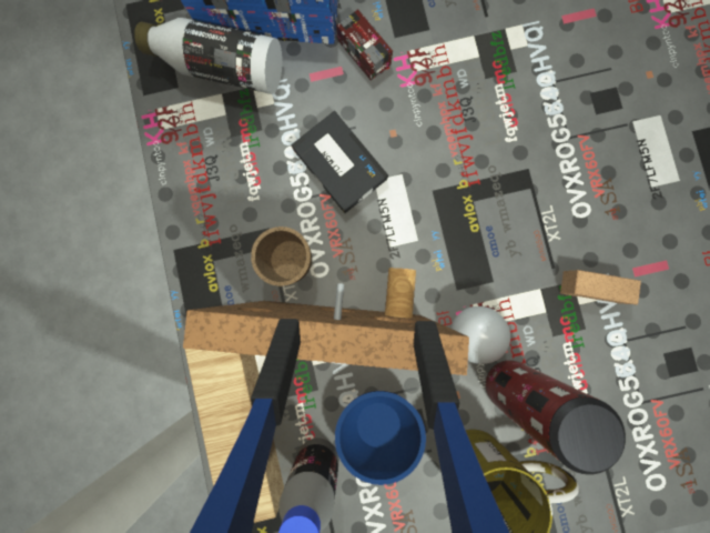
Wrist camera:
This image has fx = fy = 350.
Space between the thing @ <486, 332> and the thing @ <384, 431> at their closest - 6.8cm
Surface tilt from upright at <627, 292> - 90°
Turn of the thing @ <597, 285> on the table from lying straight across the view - 10°
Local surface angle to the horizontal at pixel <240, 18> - 90°
